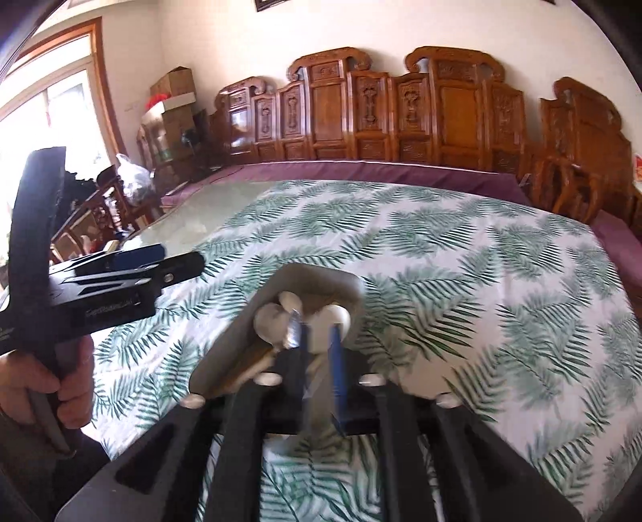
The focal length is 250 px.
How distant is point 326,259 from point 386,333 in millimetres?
170

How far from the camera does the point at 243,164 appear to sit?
1603 mm

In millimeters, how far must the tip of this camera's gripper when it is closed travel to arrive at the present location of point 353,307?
186

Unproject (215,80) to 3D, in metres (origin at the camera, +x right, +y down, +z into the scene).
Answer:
(-0.808, -1.485, 1.369)

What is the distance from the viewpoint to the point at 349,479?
0.525ft

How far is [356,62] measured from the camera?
3.134ft

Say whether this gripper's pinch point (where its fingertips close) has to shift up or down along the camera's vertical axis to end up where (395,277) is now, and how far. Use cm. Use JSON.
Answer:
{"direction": "up", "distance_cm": 2.7}

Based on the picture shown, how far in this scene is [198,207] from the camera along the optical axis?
73.4cm

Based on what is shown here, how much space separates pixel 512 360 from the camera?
20.7 centimetres

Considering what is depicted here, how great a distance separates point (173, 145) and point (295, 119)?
98.0 centimetres

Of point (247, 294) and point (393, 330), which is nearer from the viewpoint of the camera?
point (393, 330)

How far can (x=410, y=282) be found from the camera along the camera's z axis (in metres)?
0.334

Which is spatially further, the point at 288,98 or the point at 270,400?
the point at 288,98

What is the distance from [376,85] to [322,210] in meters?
0.971

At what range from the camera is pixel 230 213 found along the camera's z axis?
63.1 centimetres

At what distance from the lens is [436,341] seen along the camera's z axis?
0.839 ft

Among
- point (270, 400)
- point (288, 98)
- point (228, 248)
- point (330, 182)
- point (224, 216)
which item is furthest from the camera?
point (288, 98)

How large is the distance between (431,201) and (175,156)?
5.894 feet

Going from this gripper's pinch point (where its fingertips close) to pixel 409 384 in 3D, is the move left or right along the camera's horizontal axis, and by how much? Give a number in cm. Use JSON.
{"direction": "right", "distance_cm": 9.1}

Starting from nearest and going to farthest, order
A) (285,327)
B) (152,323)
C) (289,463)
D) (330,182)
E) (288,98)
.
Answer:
(289,463) → (285,327) → (152,323) → (330,182) → (288,98)

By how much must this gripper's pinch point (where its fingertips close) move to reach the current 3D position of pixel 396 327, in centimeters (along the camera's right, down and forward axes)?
(9.1, 3.2, 15.3)

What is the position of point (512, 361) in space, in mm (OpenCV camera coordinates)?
(222, 104, 207)

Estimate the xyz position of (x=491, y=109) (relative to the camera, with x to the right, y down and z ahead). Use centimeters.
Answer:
(80.8, -76.0, 75.6)

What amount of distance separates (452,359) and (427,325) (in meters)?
0.056

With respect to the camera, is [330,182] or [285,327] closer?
[285,327]

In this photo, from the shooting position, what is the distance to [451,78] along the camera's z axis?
30.91 inches

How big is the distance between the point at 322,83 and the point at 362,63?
259 millimetres
